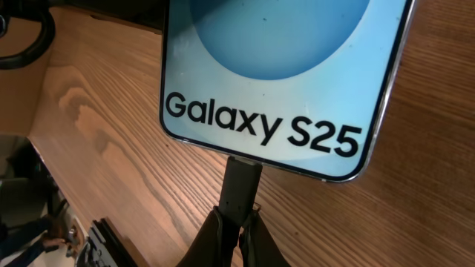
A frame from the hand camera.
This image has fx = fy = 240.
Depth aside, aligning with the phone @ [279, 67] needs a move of 0.5 in right and 2.3 in up.
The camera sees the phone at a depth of 2.7 in.
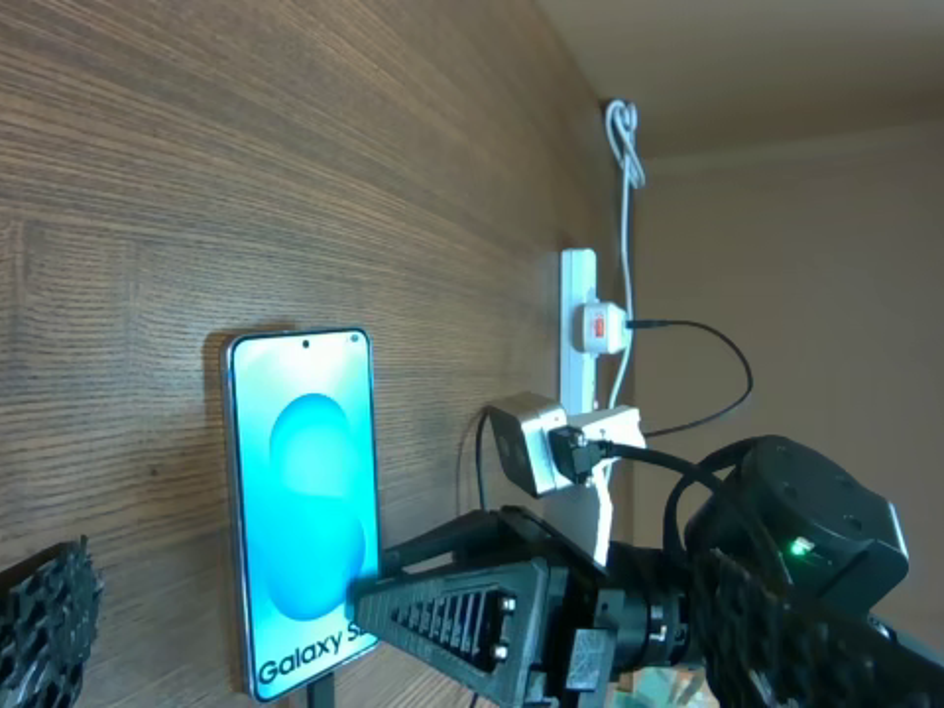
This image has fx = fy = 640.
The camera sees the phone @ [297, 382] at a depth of 10.4 in.
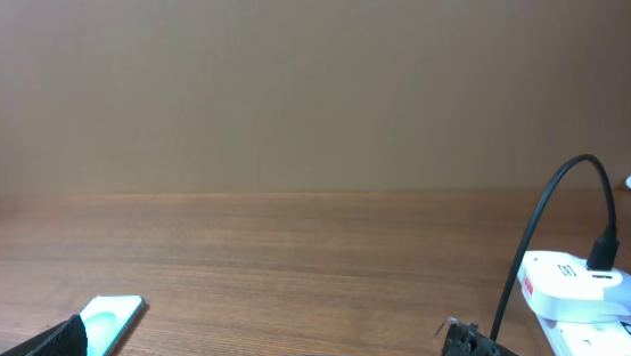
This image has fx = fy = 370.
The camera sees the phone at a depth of 15.6 in.
